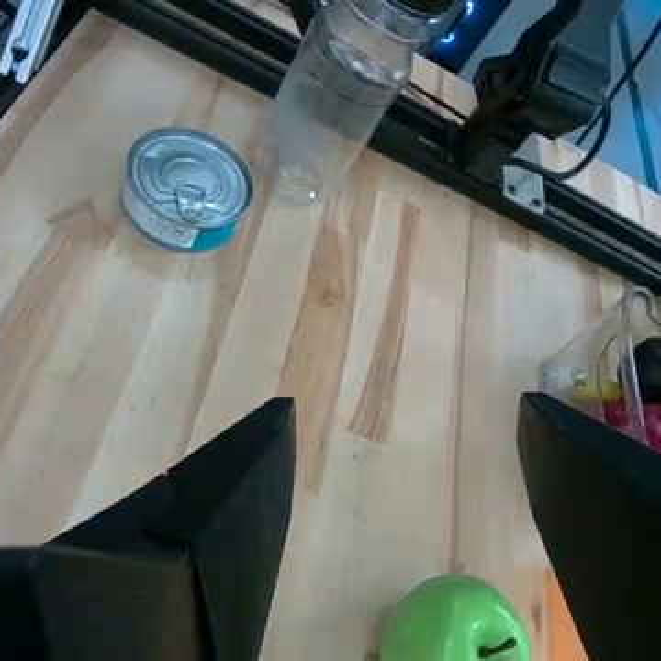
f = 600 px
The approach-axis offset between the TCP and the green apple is 13.7 centimeters.
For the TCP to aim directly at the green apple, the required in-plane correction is 3.5 centimeters right and 19.5 centimeters down.
